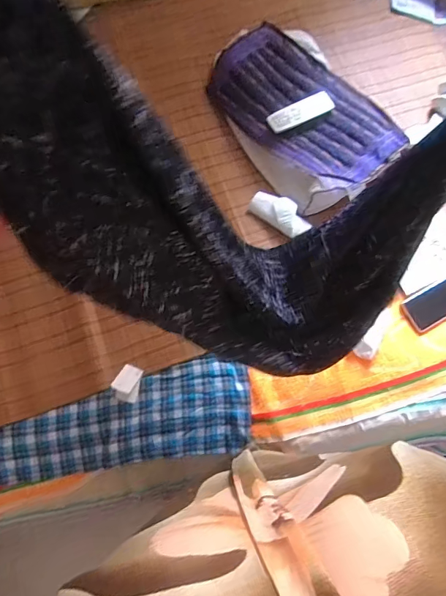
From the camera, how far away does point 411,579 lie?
0.177 metres

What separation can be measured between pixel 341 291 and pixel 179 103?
37.63 inches

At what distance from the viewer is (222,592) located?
199mm

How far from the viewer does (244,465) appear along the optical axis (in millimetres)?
331

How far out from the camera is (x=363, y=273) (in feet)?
1.349

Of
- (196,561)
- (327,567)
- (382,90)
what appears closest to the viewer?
(327,567)

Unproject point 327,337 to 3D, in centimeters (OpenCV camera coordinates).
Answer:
(10.9, 4.1, 42.5)

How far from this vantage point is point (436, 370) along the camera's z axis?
2.978 ft

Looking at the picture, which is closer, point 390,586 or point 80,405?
point 390,586

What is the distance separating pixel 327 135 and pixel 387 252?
73.3 cm

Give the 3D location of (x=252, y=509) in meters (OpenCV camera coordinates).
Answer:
(0.020, 0.141, 0.273)

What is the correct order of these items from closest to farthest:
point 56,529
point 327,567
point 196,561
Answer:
point 327,567, point 196,561, point 56,529

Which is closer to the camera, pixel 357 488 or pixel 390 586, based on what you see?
pixel 390 586

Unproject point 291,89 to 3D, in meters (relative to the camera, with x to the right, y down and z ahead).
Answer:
(0.179, -0.543, 1.065)

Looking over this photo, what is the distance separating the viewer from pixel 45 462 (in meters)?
0.838

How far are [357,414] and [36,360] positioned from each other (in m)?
0.707

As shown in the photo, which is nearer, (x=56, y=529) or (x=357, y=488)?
(x=357, y=488)

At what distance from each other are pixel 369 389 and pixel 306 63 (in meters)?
0.846

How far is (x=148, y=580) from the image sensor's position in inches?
8.35

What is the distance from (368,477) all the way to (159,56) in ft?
4.236

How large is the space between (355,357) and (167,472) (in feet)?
1.573

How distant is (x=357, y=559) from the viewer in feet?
0.636

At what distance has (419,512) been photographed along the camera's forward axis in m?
0.217
